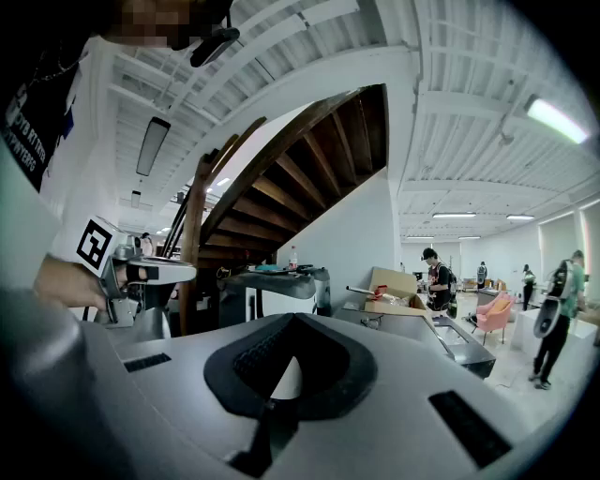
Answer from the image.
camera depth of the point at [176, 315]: 47.2 in.
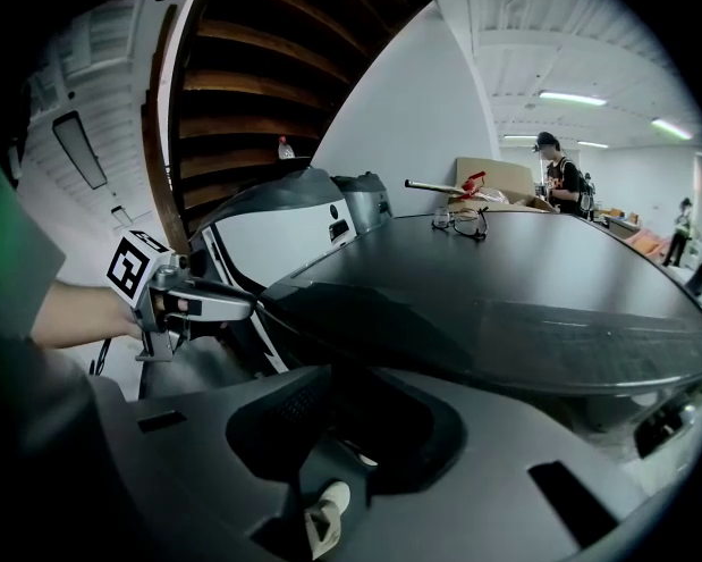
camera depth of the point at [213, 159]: 33.0 in.
